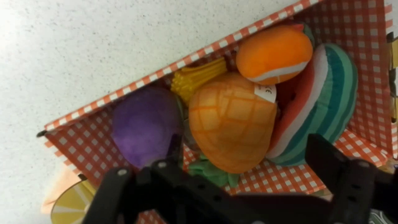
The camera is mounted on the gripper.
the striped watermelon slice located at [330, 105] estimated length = 4.5 in.
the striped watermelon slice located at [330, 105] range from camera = 7.2 in.
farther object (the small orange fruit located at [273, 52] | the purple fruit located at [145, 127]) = The purple fruit.
